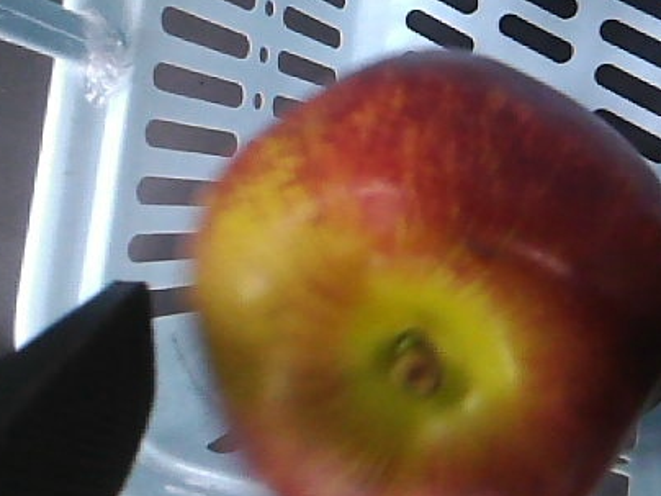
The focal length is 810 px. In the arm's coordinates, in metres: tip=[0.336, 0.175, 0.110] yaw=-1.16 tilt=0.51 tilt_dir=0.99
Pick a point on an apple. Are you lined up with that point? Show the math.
Apple: at (445, 302)
Spot straight below the gripper: (420, 346)
Offset right in the image ≈ 0.007 m
Offset up in the image ≈ 0.008 m
Image right, in the arm's axes = (cos(yaw), sin(yaw)) = (cos(-1.16), sin(-1.16)) = (0.399, -0.917)
Image up, in the arm's axes = (-sin(yaw), cos(yaw)) = (0.917, 0.399)
Move = offset right × image right + offset up × image up = 0.007 × (0.399, -0.917) + 0.008 × (0.917, 0.399) = (0.010, -0.003) m
Target = tip + move = (0.336, 0.175) + (0.010, -0.003) = (0.346, 0.172) m
Length of the move = √(0.010² + (-0.003)²) = 0.010 m
Lined up (within 0.02 m)? 0.010 < 0.02, so yes
